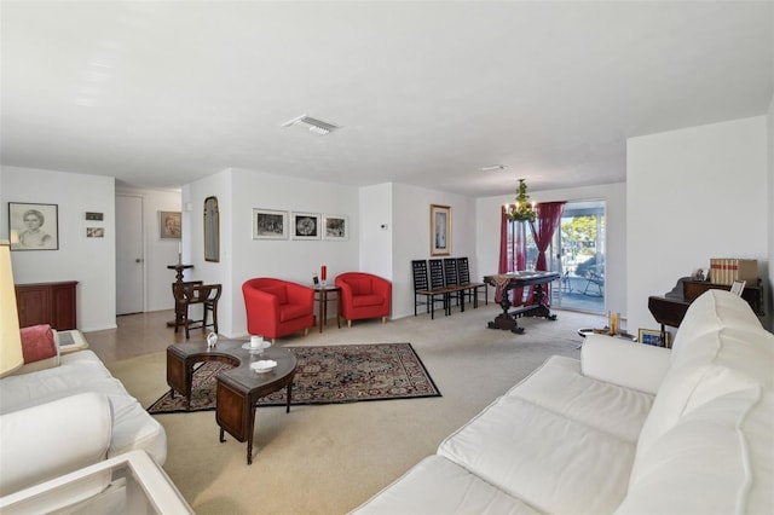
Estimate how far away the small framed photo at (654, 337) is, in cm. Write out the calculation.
Endpoints: (637, 335), (671, 340)
Real span: about 32.4 cm
Apparent span = sqrt((671 - 637)^2 + (340 - 335)^2) = 34 px
Focal length: about 340 px
Distance = focal length * real span / apparent span = 340 * 32.4 / 34 = 324.0 cm
